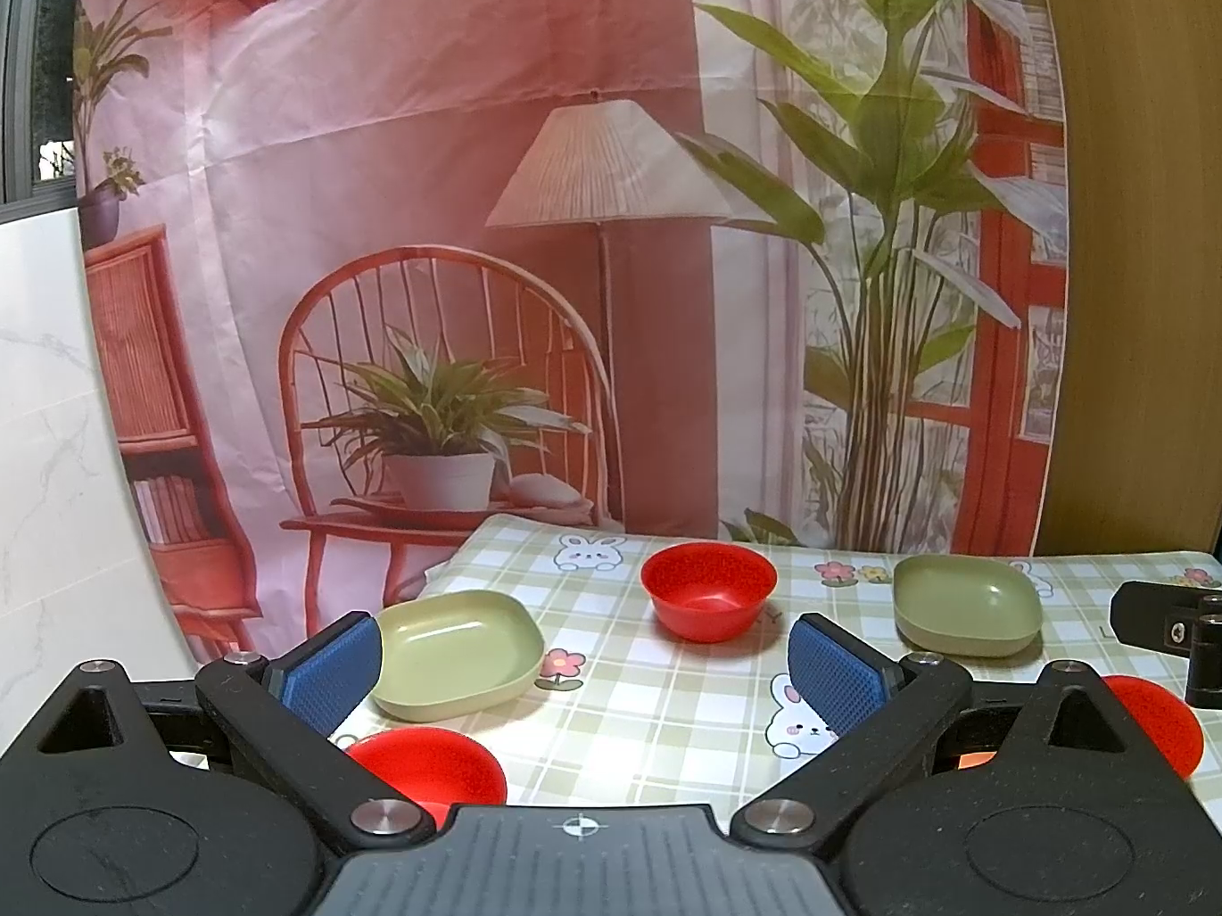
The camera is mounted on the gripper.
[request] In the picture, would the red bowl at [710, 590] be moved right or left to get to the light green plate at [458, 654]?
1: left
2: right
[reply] 1
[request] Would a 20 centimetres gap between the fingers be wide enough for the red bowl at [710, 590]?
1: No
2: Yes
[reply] 2
